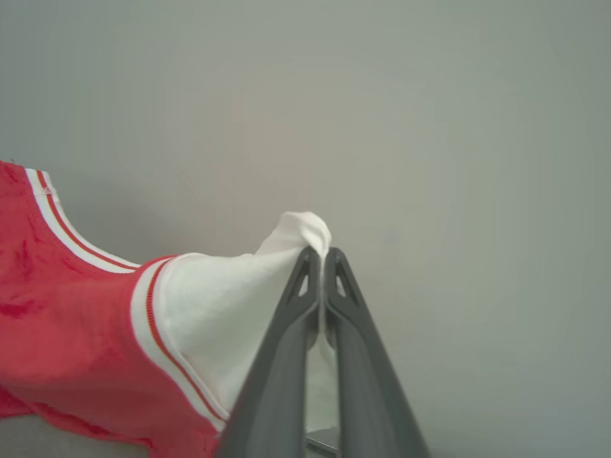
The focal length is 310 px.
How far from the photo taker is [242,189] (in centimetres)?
33.2

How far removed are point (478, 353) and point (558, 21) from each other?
0.334 metres

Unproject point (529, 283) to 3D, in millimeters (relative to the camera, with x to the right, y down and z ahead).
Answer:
(222, 54, 301)

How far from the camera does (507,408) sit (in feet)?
1.301

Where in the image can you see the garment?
(0, 266)

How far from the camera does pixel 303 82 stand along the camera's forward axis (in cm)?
26.2

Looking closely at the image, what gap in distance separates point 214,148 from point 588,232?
35.4cm

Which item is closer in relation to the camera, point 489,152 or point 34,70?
point 489,152

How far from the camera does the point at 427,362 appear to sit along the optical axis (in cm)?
39.3

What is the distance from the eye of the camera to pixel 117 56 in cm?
29.3

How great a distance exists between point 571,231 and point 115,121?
458 mm

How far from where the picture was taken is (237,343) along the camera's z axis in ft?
0.433

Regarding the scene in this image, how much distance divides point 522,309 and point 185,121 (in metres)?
0.395

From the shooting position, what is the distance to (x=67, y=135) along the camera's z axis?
14.14 inches

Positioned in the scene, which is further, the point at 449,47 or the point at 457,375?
the point at 457,375

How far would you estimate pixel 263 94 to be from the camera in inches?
10.83

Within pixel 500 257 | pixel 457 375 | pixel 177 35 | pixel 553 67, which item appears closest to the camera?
pixel 553 67

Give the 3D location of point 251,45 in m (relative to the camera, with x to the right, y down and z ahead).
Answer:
(-0.045, -0.153, 0.258)
